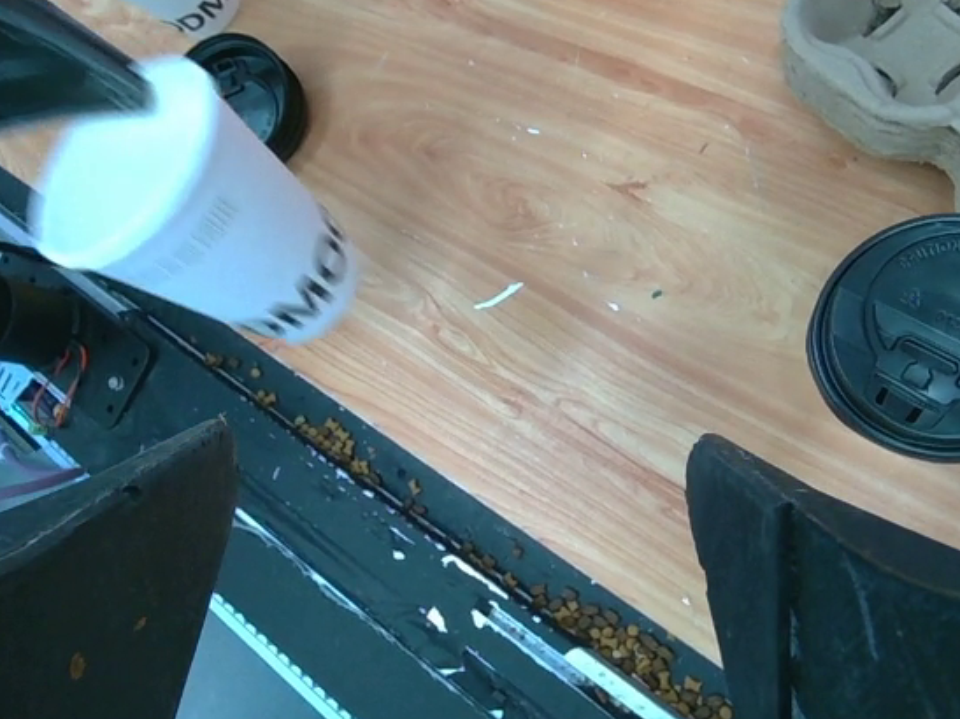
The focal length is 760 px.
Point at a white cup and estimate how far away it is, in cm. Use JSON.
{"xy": [172, 211], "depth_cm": 25.1}
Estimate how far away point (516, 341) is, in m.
0.451
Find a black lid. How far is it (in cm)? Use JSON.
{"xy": [948, 334], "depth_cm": 26.4}
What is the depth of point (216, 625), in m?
0.496
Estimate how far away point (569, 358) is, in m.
0.438
